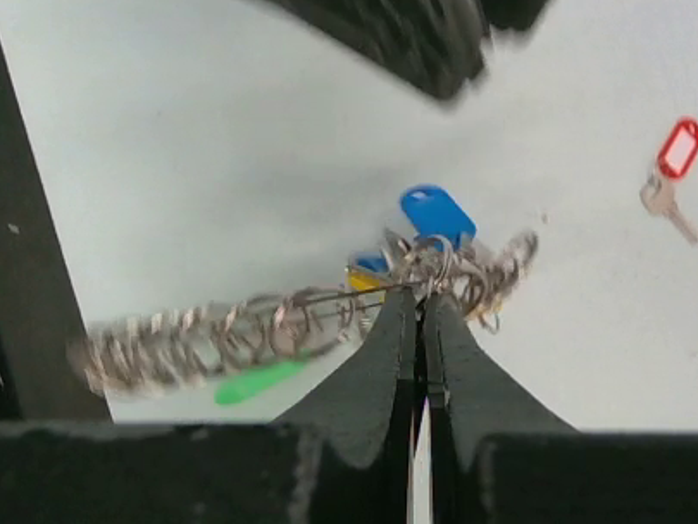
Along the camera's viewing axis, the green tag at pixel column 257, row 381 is 0.336 metres out.
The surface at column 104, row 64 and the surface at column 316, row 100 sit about 0.103 metres from each other.
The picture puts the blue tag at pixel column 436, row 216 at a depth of 0.367 metres.
